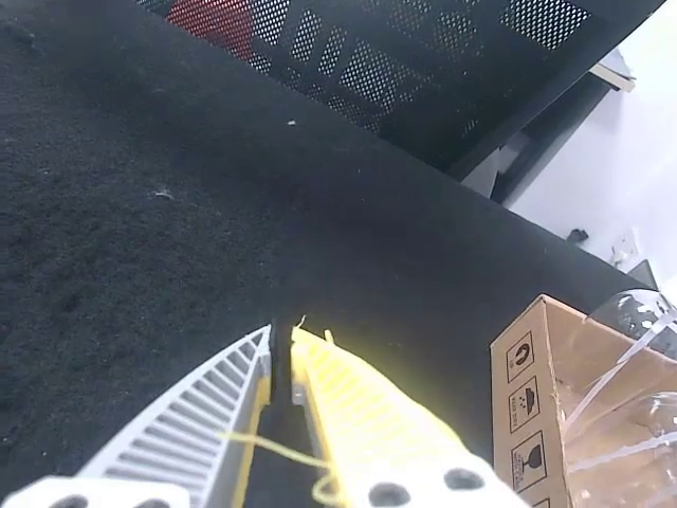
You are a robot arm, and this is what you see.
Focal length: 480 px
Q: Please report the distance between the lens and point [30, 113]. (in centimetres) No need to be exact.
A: about 30 centimetres
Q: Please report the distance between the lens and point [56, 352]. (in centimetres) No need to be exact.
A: about 21 centimetres
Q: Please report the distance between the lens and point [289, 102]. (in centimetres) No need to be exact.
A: about 43 centimetres
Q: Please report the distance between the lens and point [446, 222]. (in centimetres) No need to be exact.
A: about 40 centimetres
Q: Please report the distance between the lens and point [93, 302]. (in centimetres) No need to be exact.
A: about 23 centimetres
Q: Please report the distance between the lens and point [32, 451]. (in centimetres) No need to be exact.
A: about 19 centimetres
